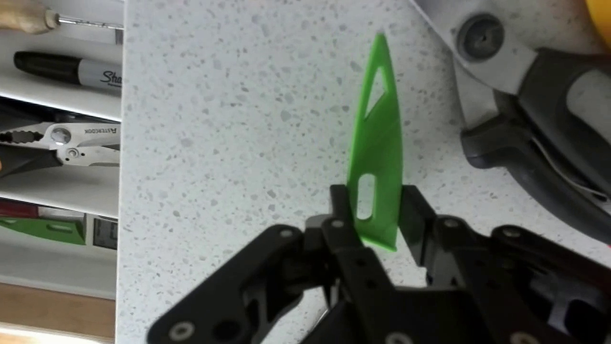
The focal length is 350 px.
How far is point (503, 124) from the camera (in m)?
0.156
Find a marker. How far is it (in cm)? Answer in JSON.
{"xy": [67, 69], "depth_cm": 29.1}
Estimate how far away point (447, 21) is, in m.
0.146
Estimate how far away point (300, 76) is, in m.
0.161
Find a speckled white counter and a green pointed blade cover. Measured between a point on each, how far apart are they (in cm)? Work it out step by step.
Speckled white counter: at (229, 143), depth: about 17.3 cm
Green pointed blade cover: at (382, 143), depth: about 15.5 cm
Gap across the image: about 7.1 cm
Depth gap = 17.3 - 15.5 = 1.8 cm
Distance = sqrt(gap across the image^2 + depth gap^2) = sqrt(7.1^2 + 1.8^2) = 7.3 cm
